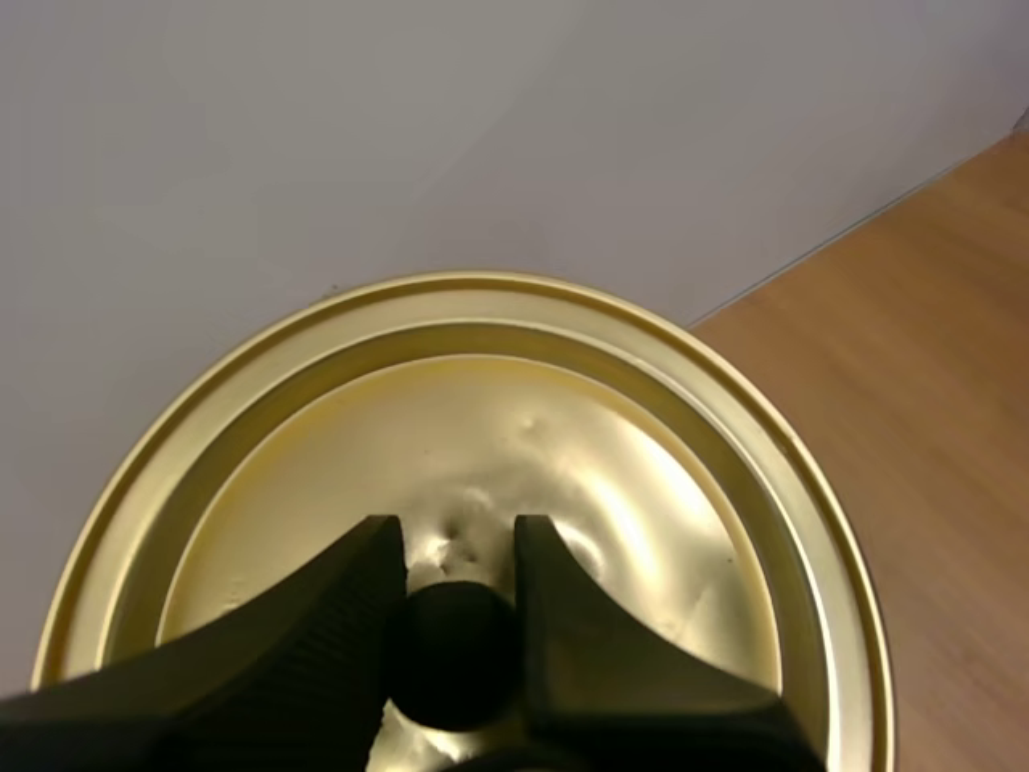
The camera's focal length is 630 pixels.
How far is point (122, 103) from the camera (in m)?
0.145
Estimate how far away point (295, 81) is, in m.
0.164
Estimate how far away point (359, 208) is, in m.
0.208
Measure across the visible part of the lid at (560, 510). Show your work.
Physical size: about 15.5 cm
Edges: (123, 464), (853, 541)
Size in pixels = sqrt((853 - 123)^2 + (541 - 464)^2) = 734 px
